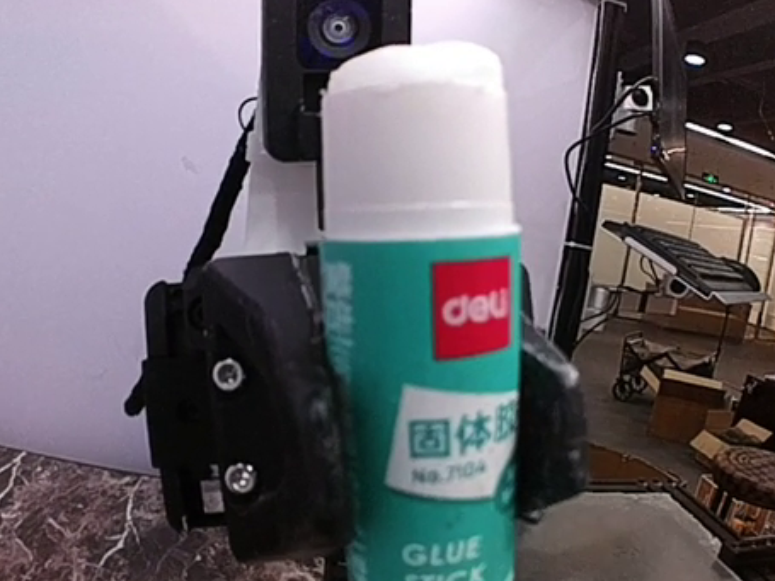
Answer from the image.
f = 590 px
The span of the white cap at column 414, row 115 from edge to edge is 20 mm.
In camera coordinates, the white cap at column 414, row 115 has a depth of 57 mm.
